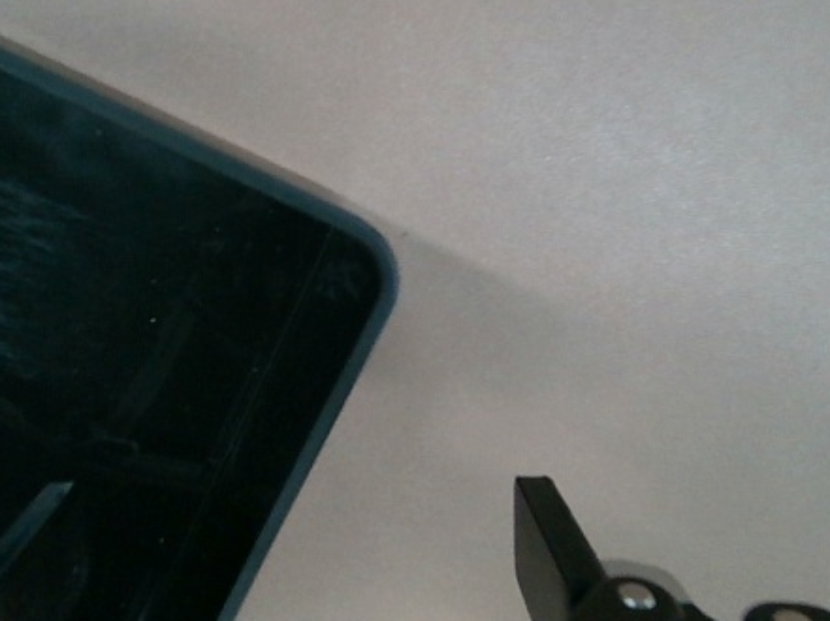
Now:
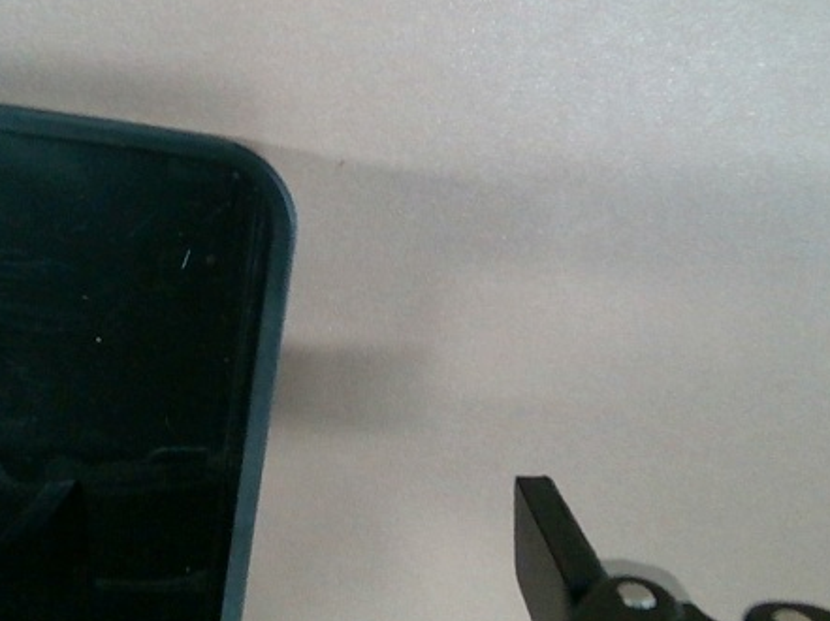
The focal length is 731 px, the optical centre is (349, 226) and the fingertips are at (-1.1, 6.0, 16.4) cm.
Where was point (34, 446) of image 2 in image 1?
[66, 395]
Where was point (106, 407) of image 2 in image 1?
[149, 381]
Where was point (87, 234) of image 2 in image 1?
[178, 230]
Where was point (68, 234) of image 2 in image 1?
[163, 225]
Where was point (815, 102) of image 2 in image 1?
[812, 302]
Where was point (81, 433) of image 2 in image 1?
[112, 394]
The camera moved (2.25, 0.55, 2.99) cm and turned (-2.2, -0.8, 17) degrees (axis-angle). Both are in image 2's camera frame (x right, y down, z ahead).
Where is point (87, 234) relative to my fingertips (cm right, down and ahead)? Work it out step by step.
Match in image 1: (178, 230)
Lens distortion: small
Without the rotation = (178, 230) rotated by (2.2, 0.8, -17) degrees = (193, 251)
Shift in x = 193 - 87 = 106 px
Pixels from centre = 193 - 349 = -156 px
Depth = (focal length · move right - pixels from centre · move ahead) / shift = (731 · 2.25 - (-156) · 2.99) / 106 = (1644.75 - (-466.44)) / 106 = 2111.19 / 106 = 19.9 cm
Right of the camera = (x - centre x) · depth / focal length = (87 - 349) · 19.9 / 731 = -7.1 cm
Down from the camera = (y - centre y) · depth / focal length = (234 - 226) · 19.9 / 731 = 0.2 cm
Offset = (right, down, depth) - fingertips = (-7.1, 0.2, 19.9) - (-1.1, 6.0, 16.4) = (-6.0, -5.8, 3.5) cm
Between the fingers? no
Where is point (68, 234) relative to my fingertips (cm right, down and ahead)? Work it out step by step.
Match in image 1: (163, 225)
Lens distortion: small
Without the rotation = (163, 225) rotated by (2.2, 0.8, -17) degrees = (177, 250)
Shift in x = 177 - 68 = 109 px
Pixels from centre = 177 - 349 = -172 px
Depth = (focal length · move right - pixels from centre · move ahead) / shift = (731 · 2.25 - (-172) · 2.99) / 109 = (1644.75 - (-514.28)) / 109 = 2159.03 / 109 = 19.8 cm
Right of the camera = (x - centre x) · depth / focal length = (68 - 349) · 19.8 / 731 = -7.6 cm
Down from the camera = (y - centre y) · depth / focal length = (234 - 226) · 19.8 / 731 = 0.2 cm
Offset = (right, down, depth) - fingertips = (-7.6, 0.2, 19.8) - (-1.1, 6.0, 16.4) = (-6.5, -5.8, 3.4) cm
Between the fingers? no
